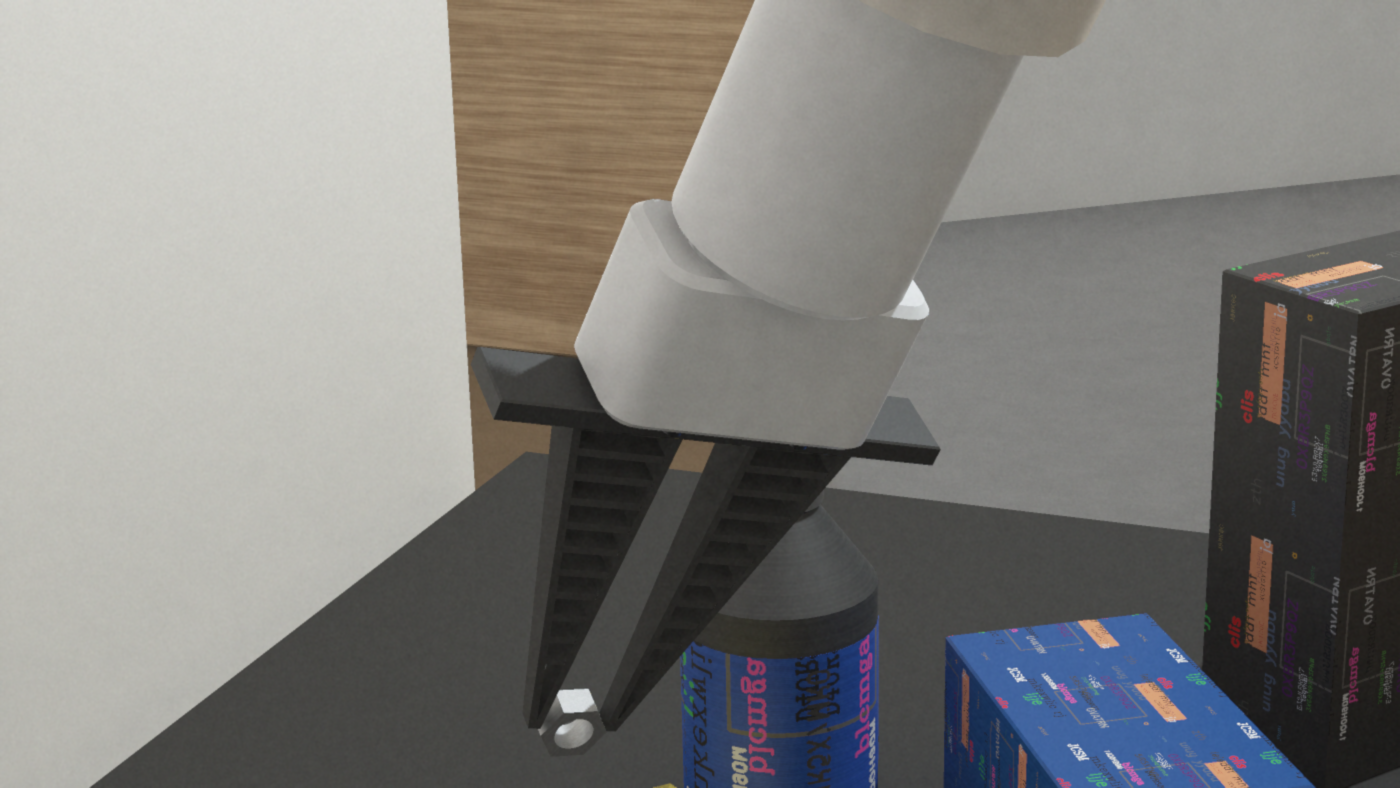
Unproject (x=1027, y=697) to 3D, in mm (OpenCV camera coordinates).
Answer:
(102, 95, 737)

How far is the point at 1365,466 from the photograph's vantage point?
0.78 m

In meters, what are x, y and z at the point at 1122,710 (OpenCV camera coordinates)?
(0.130, 0.097, 0.727)

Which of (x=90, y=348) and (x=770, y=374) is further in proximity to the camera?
(x=90, y=348)

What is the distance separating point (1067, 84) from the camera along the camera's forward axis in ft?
12.73

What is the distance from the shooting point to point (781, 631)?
2.445 ft

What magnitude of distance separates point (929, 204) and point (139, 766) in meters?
0.47

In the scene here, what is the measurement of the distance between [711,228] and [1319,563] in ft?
1.18

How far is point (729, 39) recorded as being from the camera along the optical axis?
9.921 ft

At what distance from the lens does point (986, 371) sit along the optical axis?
3.16 m

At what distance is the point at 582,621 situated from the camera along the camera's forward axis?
592mm

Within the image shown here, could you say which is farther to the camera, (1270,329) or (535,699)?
(1270,329)

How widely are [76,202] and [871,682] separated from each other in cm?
34.1

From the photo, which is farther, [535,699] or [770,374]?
[535,699]

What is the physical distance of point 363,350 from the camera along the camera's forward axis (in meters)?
1.07

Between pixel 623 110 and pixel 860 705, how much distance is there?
7.859ft

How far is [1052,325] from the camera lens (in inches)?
131.63
